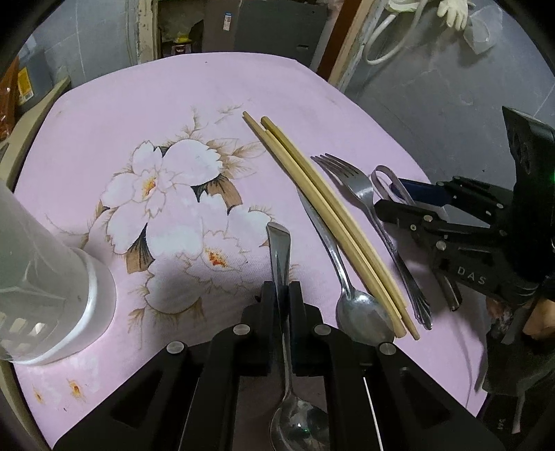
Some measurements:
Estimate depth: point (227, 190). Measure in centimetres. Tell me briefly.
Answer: The distance between the lens and point (227, 190) is 14.5 centimetres.
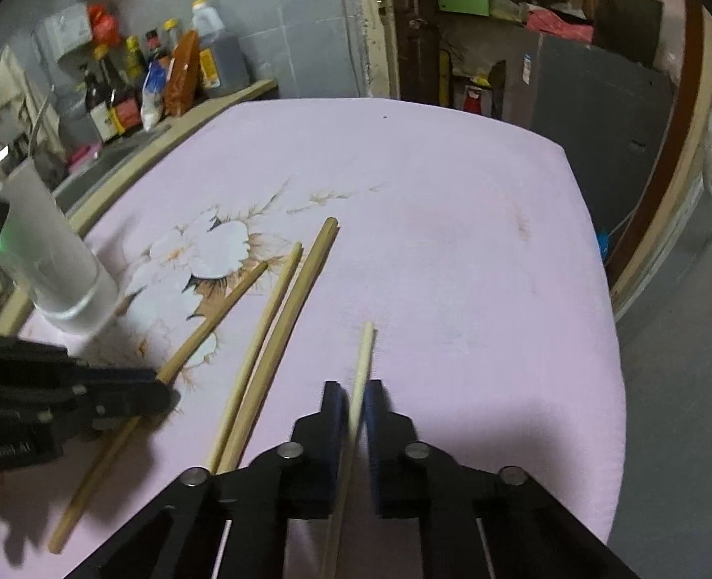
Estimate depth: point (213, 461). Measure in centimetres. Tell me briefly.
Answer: The distance between the lens and point (213, 461) is 10.6 centimetres.
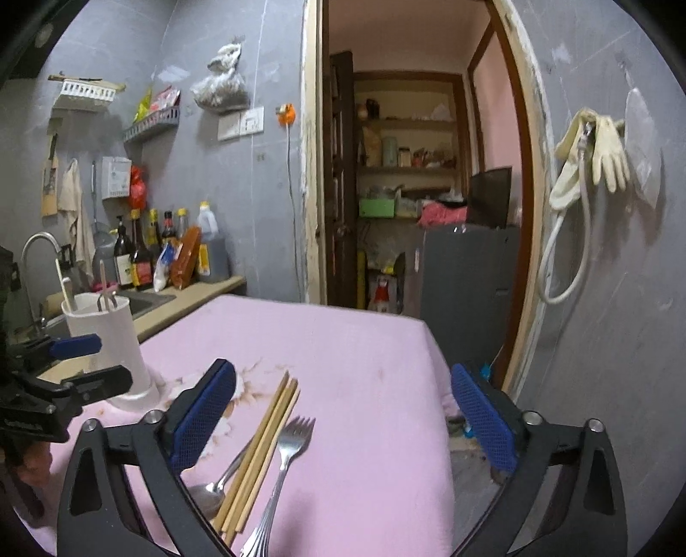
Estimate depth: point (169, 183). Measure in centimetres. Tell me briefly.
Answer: The distance between the lens and point (169, 183) is 79.0 centimetres.
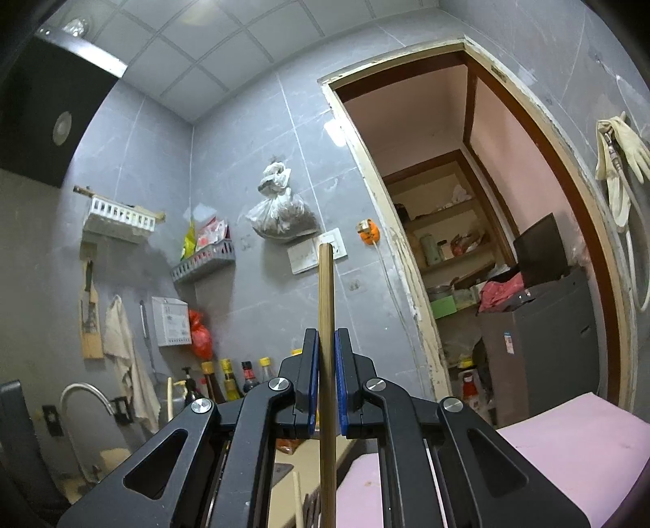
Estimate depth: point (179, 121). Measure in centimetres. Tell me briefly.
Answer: The distance between the lens and point (179, 121) is 105.7 centimetres.
